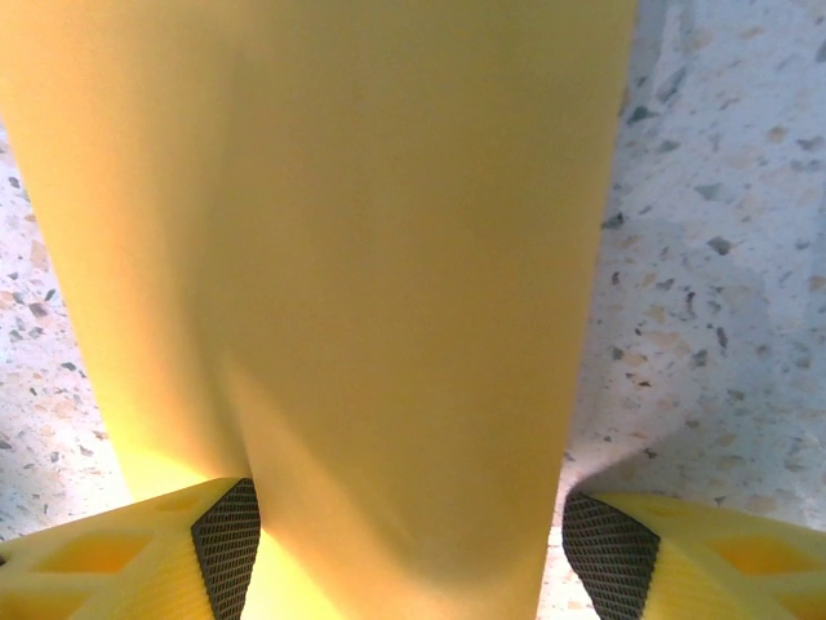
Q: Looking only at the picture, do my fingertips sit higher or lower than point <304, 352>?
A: lower
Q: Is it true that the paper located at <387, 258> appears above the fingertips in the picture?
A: yes
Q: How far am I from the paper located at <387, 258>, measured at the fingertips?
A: 4.8 centimeters
